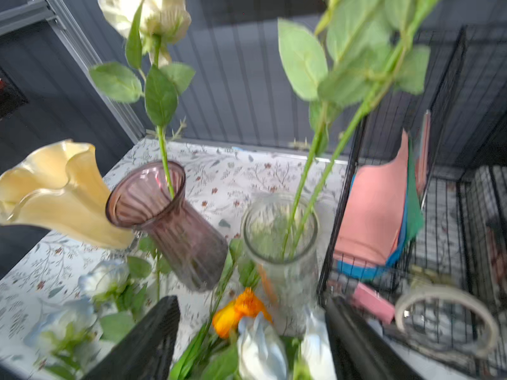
Prompt: If you removed whichever of the yellow ruffled vase at (x=53, y=192) or the purple vase at (x=141, y=207) is further right in the image, which would remain?
Response: the yellow ruffled vase

Prompt: Seen from the wrist camera, if the gripper carried a box over to the yellow ruffled vase at (x=53, y=192), which way would the gripper move, right or left?
Response: left

